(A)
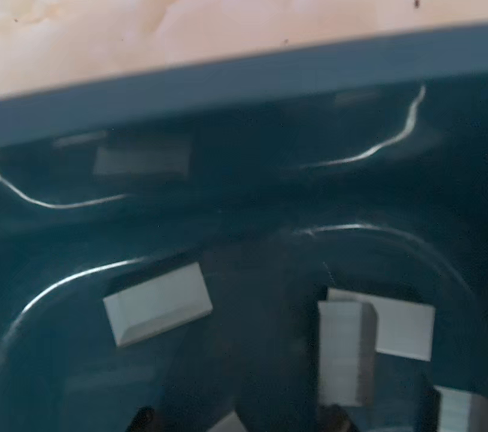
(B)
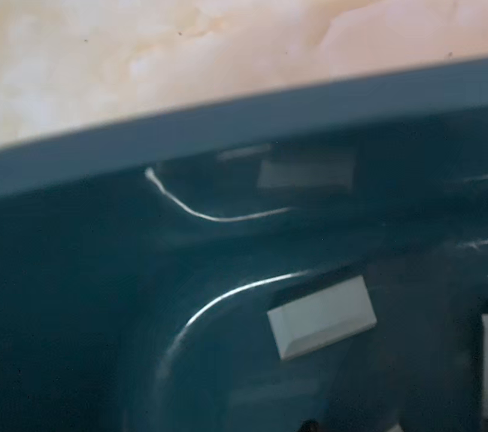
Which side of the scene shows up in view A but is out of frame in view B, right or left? Right.
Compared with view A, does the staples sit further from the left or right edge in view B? Left.
